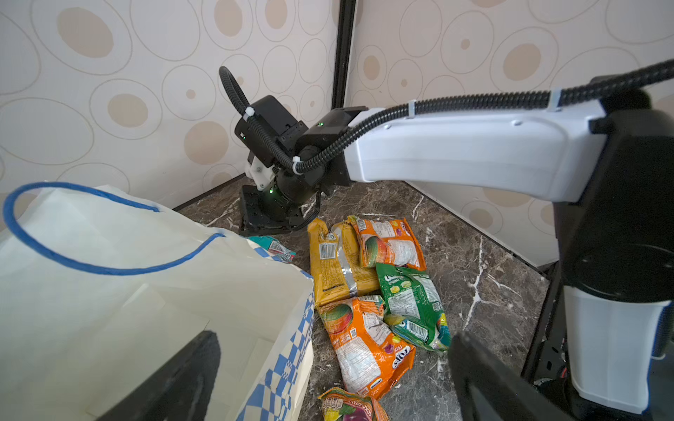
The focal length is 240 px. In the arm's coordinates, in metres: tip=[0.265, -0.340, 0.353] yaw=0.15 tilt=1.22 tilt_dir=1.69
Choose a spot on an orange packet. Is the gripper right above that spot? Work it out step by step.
Orange packet: at (389, 244)
Spot straight below the gripper: (316, 417)
Offset right in the image ≈ 0.139 m
Offset up in the image ≈ 0.259 m
Image right, in the arm's axes = (cos(yaw), sin(yaw)) = (cos(0.15), sin(0.15)) = (0.989, 0.149)
Image up, in the arm's axes = (-sin(yaw), cos(yaw)) = (-0.149, 0.989)
Move = offset right · image right + offset up · image up = 0.139 · (0.989, 0.149) + 0.259 · (-0.149, 0.989) = (0.099, 0.277) m
New position = tip + move = (0.265, -0.340) + (0.099, 0.277) = (0.364, -0.063) m
Distance to move = √(0.099² + 0.277²) = 0.294 m
Lined up (within 0.02 m)? 0.294 ≥ 0.02, so no
